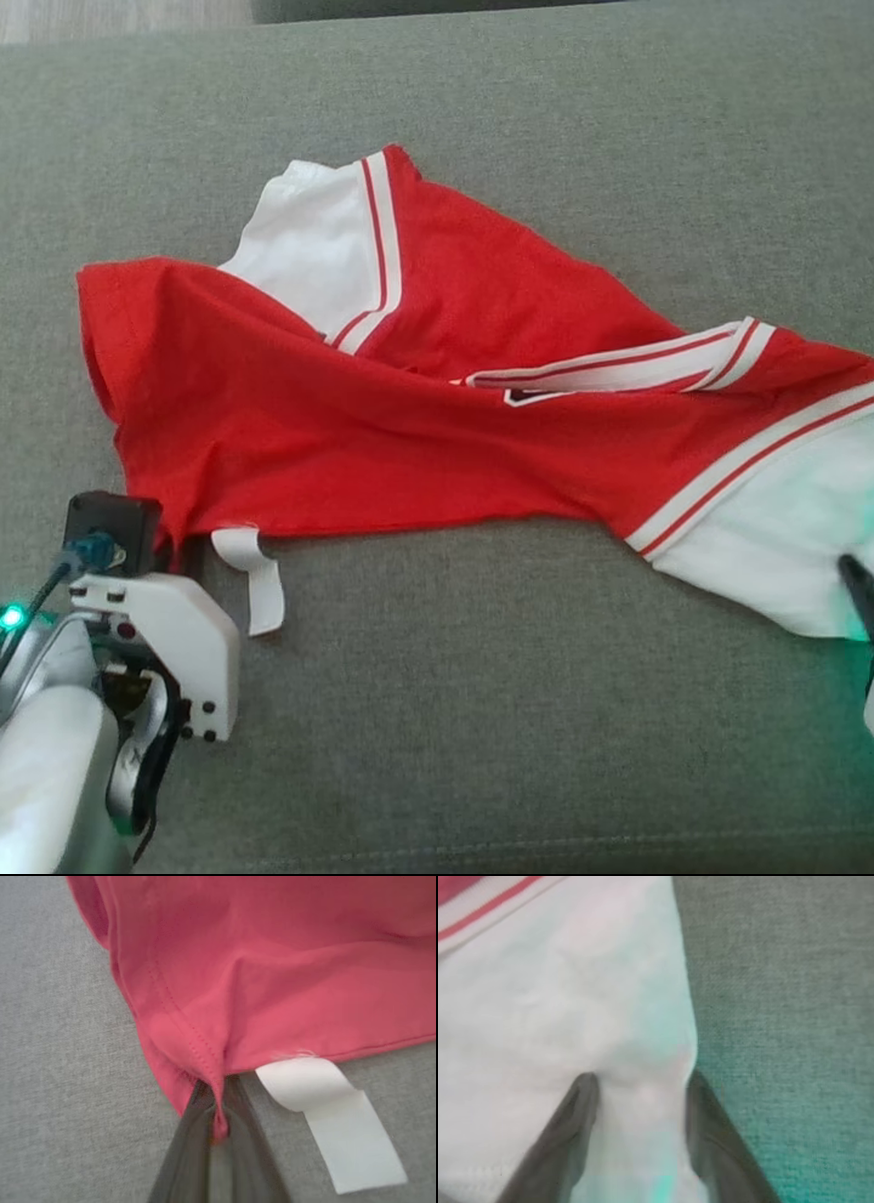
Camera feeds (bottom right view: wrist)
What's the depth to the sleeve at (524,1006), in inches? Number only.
4.2
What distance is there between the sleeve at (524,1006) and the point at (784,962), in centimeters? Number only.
8.0
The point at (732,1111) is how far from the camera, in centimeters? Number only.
9.2
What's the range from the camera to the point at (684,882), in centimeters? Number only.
10.8
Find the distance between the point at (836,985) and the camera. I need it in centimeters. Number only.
9.6
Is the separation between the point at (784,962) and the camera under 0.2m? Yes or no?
Yes.
